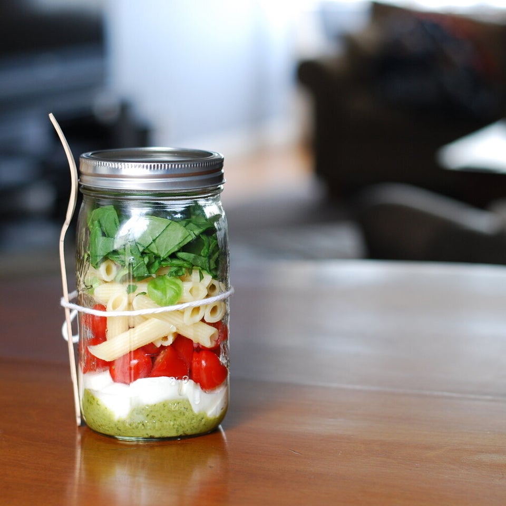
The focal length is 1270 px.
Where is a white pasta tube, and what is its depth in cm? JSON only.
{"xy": [133, 339], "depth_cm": 76.3}
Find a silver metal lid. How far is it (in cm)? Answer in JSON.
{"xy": [152, 169], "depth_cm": 74.4}
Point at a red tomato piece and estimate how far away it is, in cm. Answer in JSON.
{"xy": [130, 367], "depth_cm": 76.7}
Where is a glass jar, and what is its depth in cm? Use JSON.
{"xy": [152, 293], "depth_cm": 75.5}
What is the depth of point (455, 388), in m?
0.887
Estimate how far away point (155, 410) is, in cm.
77.2
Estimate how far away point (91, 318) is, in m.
0.782
